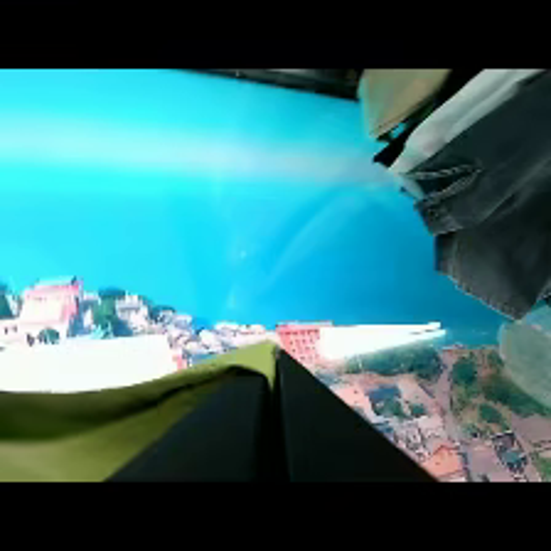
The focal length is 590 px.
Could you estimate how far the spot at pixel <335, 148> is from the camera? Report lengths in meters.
Depth: 0.917 meters.

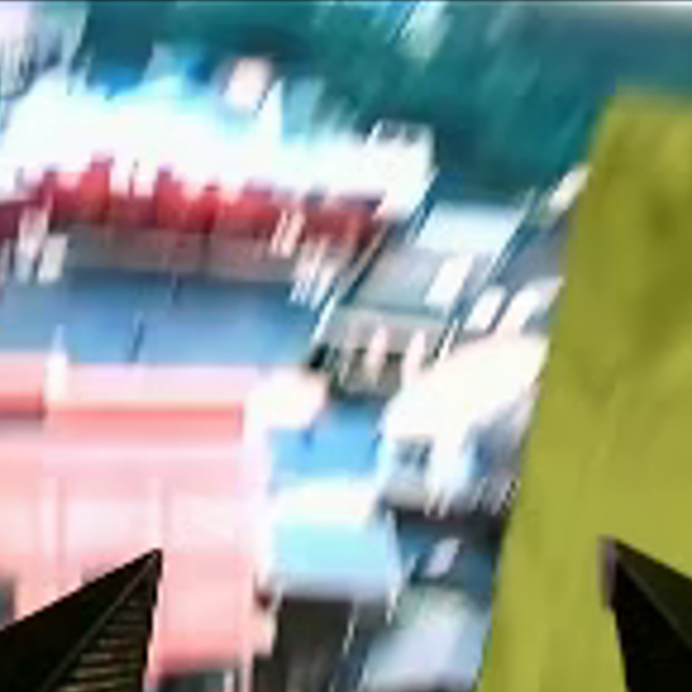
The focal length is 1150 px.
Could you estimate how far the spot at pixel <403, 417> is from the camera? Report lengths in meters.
Depth: 0.323 meters.

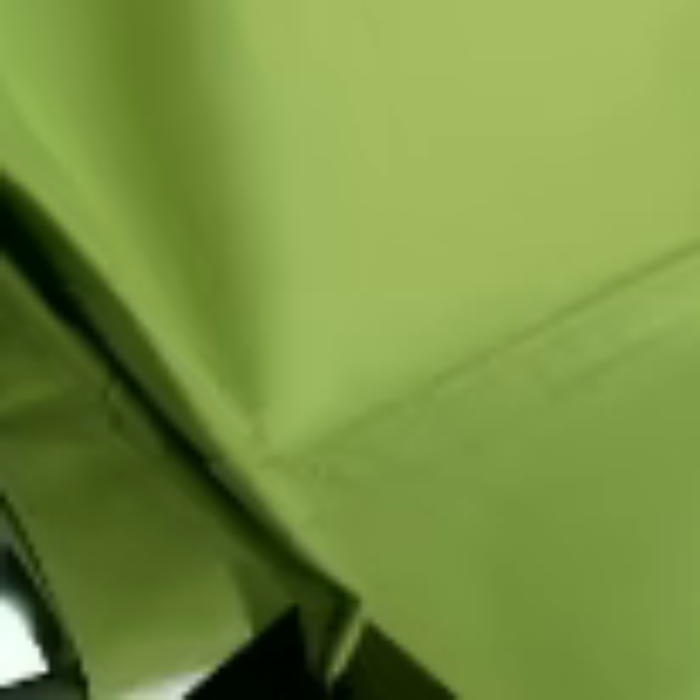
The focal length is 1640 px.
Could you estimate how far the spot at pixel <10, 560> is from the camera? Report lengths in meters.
Depth: 0.248 meters.

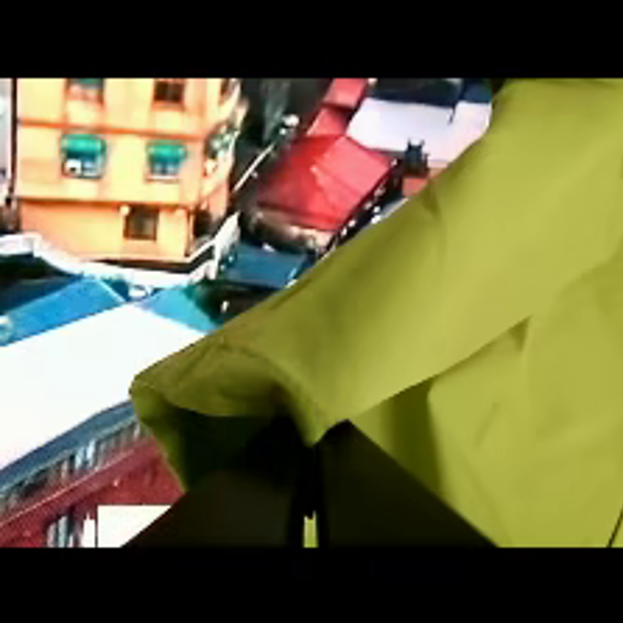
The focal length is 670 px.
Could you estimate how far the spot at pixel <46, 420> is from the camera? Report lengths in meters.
Depth: 0.261 meters.

